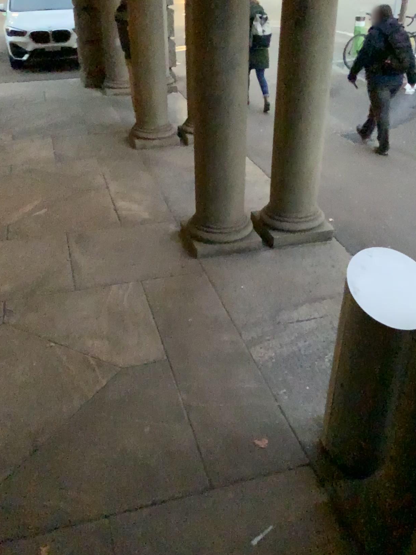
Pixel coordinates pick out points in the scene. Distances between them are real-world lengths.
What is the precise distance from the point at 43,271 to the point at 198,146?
156 centimetres

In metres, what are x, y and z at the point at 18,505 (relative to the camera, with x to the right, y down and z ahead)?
(-0.86, 1.03, 2.44)

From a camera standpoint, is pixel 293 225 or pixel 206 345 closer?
pixel 206 345

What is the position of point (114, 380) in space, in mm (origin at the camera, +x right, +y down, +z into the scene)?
(-547, 609, 3169)

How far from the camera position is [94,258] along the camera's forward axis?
4.42 meters

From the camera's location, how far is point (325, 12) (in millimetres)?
3829

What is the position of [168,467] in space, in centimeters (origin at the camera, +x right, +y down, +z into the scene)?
(-19, 93, 263)

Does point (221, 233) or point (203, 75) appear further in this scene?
point (221, 233)

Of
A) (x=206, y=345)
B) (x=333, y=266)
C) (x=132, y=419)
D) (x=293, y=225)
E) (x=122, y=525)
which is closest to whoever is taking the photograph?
(x=122, y=525)

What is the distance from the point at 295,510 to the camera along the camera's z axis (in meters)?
2.41

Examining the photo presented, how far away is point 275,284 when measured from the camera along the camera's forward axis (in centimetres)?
409

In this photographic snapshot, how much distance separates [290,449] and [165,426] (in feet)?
2.18

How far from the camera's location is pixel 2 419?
2898 mm

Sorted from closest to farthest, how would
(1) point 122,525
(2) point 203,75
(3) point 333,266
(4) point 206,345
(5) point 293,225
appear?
(1) point 122,525
(4) point 206,345
(2) point 203,75
(3) point 333,266
(5) point 293,225

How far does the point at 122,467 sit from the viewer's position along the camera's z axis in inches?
103

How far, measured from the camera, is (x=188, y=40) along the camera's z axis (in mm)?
3914

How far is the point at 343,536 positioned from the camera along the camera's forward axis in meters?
2.29

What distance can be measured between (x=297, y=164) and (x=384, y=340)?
8.19 feet

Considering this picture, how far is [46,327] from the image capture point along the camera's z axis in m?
3.62

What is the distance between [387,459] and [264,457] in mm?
811

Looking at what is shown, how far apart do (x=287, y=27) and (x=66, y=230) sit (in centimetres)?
248

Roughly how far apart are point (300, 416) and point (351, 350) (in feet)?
2.46

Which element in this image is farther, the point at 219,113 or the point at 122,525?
the point at 219,113
